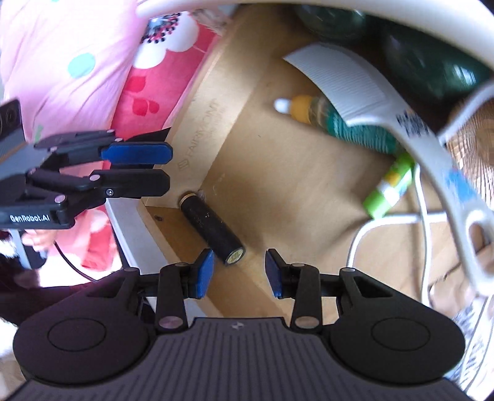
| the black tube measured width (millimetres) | 23 |
